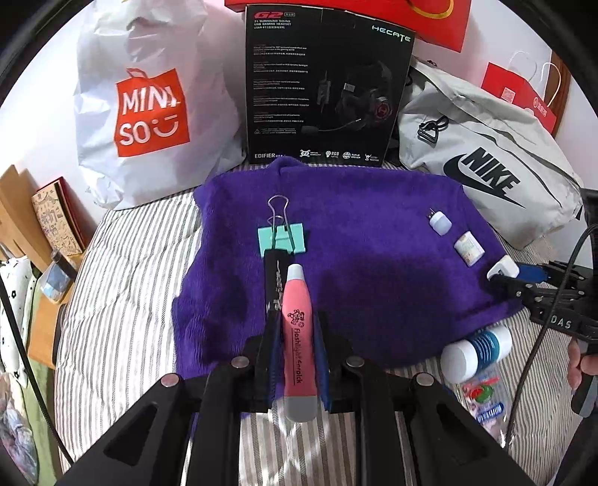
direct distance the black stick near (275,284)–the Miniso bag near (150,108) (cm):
20
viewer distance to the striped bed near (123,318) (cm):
17
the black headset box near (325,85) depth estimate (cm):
22
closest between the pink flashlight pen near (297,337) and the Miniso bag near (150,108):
pink flashlight pen
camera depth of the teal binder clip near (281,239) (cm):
21
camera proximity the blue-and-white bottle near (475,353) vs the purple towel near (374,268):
blue-and-white bottle
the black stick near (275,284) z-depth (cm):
18
